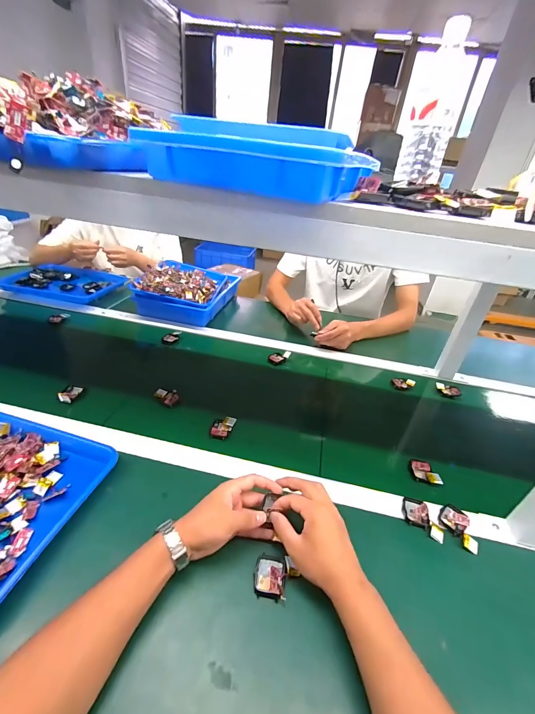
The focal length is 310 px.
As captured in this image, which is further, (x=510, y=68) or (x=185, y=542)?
(x=510, y=68)

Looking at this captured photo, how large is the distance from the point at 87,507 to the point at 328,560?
1.103 feet

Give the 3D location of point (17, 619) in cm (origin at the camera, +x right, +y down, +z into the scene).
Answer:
(-29.0, 30.5, 36.2)

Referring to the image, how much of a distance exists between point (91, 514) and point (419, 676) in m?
0.43

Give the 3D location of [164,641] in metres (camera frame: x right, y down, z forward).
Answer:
(-0.110, 0.304, 0.333)

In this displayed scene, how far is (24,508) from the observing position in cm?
42.2

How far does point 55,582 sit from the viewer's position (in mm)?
400

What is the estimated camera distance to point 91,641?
0.29 meters

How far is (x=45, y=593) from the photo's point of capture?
38.9cm

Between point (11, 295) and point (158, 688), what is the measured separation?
110.2cm

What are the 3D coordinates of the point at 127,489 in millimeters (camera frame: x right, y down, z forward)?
(-219, 208, 488)

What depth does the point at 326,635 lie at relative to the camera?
1.146 feet

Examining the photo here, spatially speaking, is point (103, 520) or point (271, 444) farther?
point (271, 444)

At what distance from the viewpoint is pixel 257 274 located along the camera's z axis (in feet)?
8.42

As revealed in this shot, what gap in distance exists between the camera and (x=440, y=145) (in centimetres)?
49.9

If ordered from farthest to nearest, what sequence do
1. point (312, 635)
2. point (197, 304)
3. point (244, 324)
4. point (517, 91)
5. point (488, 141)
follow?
point (488, 141)
point (517, 91)
point (244, 324)
point (197, 304)
point (312, 635)

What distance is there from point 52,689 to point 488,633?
1.546ft

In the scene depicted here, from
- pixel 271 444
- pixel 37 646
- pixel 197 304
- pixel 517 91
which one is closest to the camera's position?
pixel 37 646

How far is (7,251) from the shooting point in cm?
110.6

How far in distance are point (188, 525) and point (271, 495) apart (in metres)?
0.11

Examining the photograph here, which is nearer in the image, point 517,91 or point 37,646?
point 37,646

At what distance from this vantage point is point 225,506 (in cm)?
39.8

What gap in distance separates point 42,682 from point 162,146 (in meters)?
0.48
